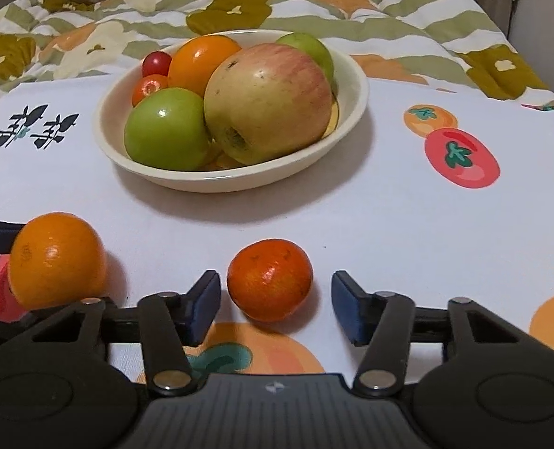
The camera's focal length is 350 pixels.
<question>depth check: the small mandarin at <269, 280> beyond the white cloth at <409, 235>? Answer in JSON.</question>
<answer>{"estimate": false}</answer>
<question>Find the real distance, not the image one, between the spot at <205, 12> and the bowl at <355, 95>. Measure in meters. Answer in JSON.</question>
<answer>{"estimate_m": 0.817}</answer>
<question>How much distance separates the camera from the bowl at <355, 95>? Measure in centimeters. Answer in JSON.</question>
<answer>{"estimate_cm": 22.2}</answer>
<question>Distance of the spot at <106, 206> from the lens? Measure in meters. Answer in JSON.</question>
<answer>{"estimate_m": 0.211}</answer>
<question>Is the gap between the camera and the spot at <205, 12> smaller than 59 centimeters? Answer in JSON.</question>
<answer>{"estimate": false}</answer>
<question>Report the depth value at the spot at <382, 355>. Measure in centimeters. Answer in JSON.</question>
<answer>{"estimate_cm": 6.8}</answer>
